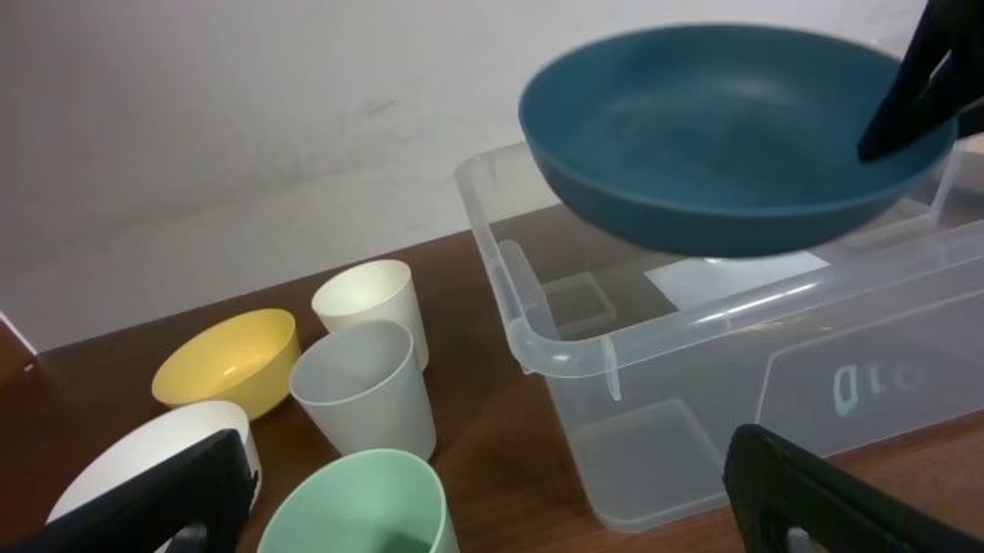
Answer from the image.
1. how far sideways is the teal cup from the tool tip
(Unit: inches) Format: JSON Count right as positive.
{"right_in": -2.3}
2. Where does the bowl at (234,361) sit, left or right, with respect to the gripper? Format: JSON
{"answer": "left"}
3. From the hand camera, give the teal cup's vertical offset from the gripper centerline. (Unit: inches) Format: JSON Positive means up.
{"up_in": -5.0}
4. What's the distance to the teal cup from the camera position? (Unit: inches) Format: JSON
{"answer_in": 9.2}
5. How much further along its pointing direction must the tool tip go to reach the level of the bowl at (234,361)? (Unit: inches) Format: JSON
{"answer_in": 12.2}
